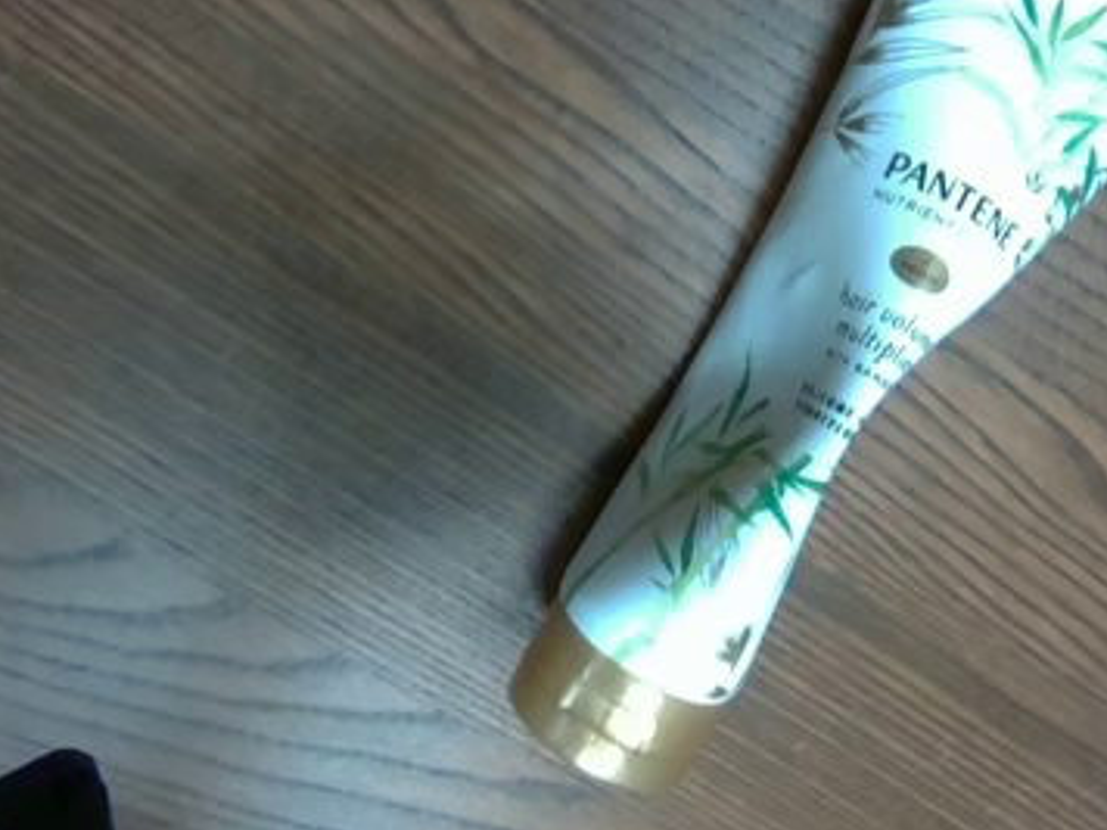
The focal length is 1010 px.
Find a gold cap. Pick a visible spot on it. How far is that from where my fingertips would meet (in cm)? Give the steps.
Where the fingertips would meet: pixel (608, 810), depth ≈ 9.5 cm
Gold cap: pixel (626, 732), depth ≈ 22.3 cm
Ahead = object depth - fingertip depth = 22.3 - 9.5 = 12.8 cm
Right of the fingertips ≈ 0.3 cm
Down from the fingertips ≈ 2.8 cm
Distance = sqrt(ahead^2 + right^2 + down^2) = sqrt(12.8^2 + 0.3^2 + 2.8^2) = 13.1 cm
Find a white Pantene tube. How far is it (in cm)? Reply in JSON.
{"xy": [1040, 45], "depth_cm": 20.4}
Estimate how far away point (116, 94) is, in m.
0.222
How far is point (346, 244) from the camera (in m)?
0.236
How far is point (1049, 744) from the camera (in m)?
0.294
